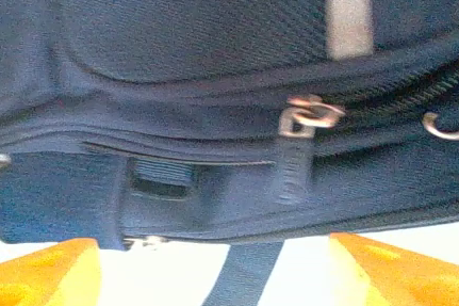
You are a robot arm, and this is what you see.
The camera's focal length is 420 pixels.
| the dark strap approach depth from fingertips | 68 mm |
| finger alignment to the dark strap | right: 11 mm and down: 102 mm |
